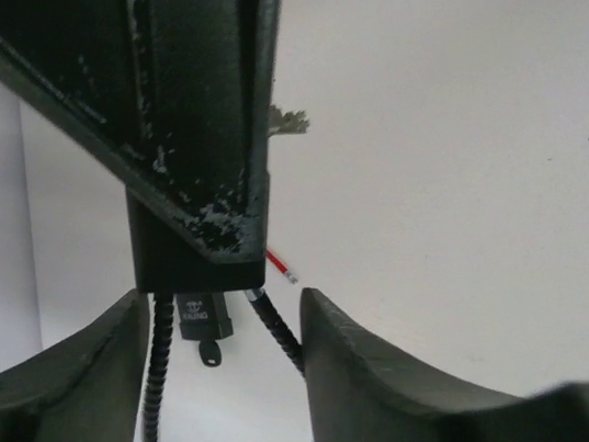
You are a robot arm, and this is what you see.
At what distance from the camera does the point at (310,114) appear?
=> Somewhere near 0.384 m.
the depth at the point at (487,298)?
=> It's about 0.347 m away.
Estimate depth: the point at (89,355).
=> Around 0.084 m.
What's the straight distance from the point at (89,355) over to the point at (138,315)?
=> Estimated: 0.030 m.
